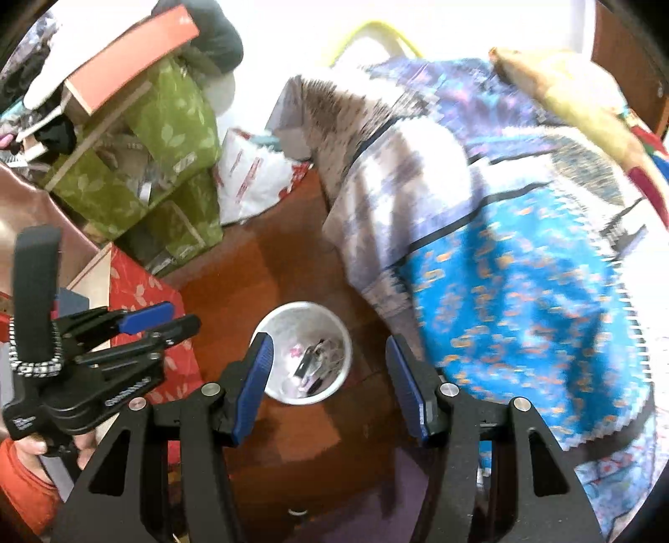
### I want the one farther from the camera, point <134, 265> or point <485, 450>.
point <134, 265>

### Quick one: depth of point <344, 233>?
around 29.8cm

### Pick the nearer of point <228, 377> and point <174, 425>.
point <174, 425>

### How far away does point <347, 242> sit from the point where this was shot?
around 30.1cm

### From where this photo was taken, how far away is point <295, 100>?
around 36.9cm

